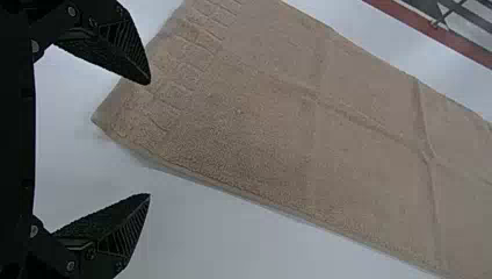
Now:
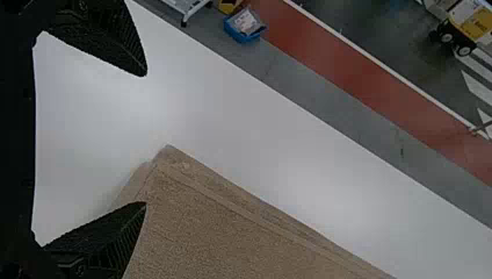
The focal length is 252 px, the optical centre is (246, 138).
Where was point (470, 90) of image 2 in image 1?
out of view
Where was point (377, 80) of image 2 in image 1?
out of view
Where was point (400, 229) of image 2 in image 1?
[392, 49]
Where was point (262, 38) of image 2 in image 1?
out of view
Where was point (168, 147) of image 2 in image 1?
out of view
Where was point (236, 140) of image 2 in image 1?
out of view
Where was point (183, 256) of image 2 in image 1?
[252, 55]
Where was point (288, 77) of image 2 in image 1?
out of view
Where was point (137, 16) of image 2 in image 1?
out of view
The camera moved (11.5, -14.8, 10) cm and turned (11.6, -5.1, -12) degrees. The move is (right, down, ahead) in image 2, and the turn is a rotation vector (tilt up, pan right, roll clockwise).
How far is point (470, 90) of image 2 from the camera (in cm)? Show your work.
Same point in image 1: out of view, so can't triangulate
Depth by eye ≈ 350.7 cm
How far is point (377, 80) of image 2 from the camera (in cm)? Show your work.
Same point in image 1: out of view, so can't triangulate
Depth by eye ≈ 250.2 cm
